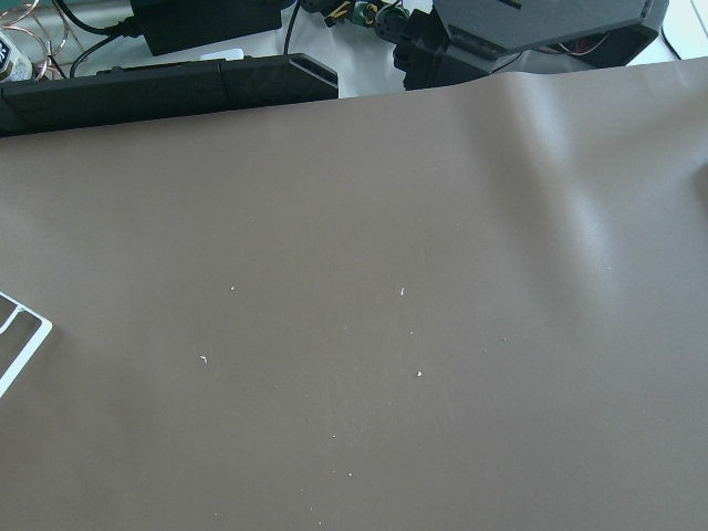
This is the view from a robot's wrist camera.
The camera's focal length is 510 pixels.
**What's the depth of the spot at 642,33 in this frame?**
The depth is 55.4 centimetres.

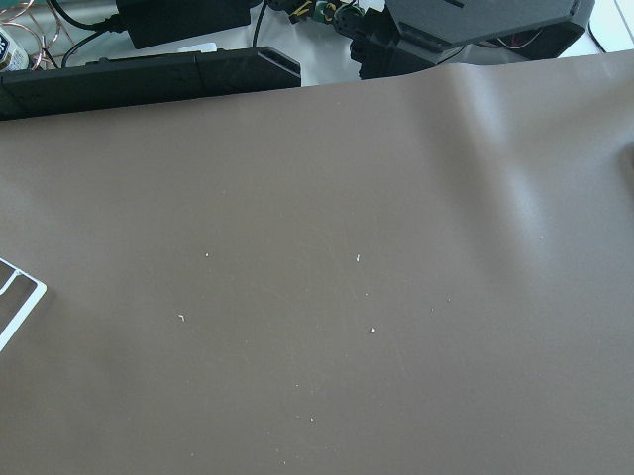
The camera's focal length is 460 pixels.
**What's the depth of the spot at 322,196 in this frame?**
The depth is 47.1 centimetres.

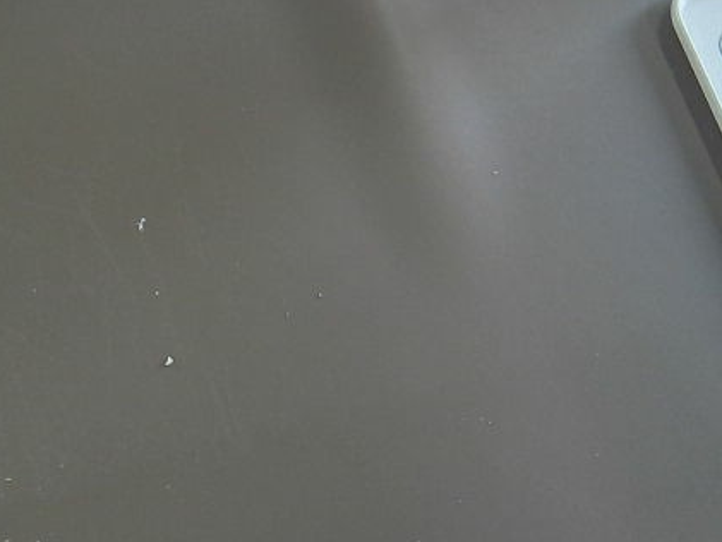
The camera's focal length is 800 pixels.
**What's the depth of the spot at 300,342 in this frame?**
The depth is 39.6 centimetres.

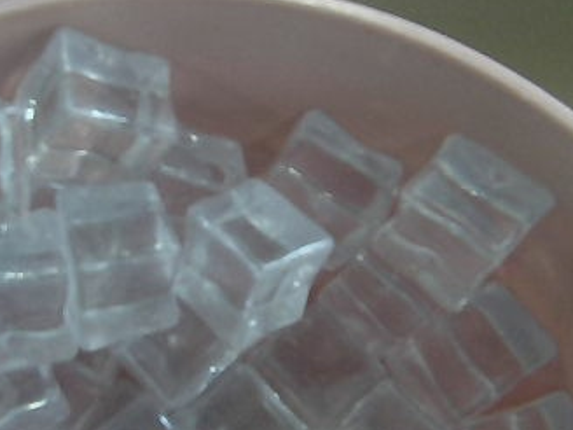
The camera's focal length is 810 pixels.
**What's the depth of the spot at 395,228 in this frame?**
The depth is 15.8 centimetres.

